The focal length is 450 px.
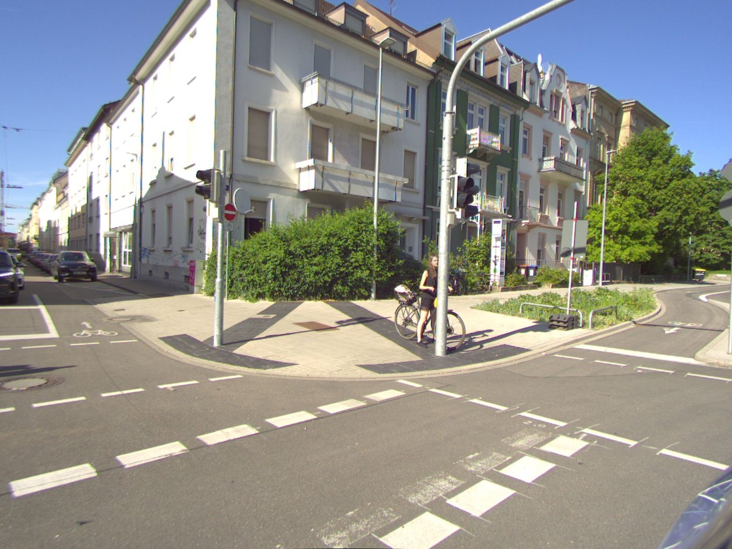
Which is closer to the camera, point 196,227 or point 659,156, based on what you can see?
point 196,227

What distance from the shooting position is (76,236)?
50.6m

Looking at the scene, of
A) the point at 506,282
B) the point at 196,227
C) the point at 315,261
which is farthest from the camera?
the point at 506,282

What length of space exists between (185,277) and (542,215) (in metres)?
26.6

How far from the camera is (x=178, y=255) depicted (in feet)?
67.2

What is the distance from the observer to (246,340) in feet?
28.5

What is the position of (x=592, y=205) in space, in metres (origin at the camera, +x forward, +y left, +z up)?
(40.87, -19.93, 5.91)

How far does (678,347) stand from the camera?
362 inches

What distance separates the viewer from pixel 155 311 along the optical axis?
42.8 feet

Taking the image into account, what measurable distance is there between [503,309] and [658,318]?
4546 millimetres

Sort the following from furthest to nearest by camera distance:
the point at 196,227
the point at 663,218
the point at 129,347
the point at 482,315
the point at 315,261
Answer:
the point at 663,218, the point at 196,227, the point at 315,261, the point at 482,315, the point at 129,347

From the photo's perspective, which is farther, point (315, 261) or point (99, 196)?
point (99, 196)

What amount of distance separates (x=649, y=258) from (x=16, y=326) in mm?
46359

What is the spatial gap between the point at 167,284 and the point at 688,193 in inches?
1468

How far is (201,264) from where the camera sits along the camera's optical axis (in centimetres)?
1729

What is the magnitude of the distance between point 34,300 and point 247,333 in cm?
986

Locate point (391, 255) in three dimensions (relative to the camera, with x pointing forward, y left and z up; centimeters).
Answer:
(1644, -90, 68)

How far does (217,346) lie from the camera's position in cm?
820

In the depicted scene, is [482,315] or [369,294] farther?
[369,294]

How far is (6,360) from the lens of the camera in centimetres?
658

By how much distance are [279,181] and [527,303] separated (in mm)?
10830

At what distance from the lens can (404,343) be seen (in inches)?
349

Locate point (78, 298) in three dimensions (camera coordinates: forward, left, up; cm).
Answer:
(1651, 1070, -85)
